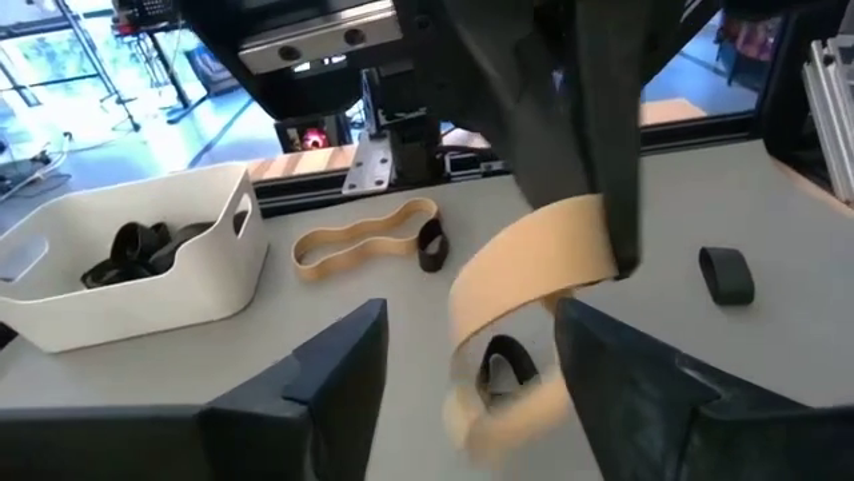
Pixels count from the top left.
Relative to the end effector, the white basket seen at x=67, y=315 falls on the left.
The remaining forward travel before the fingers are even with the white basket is 188 mm.
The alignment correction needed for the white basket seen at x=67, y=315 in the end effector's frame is 286 mm left and 106 mm down.
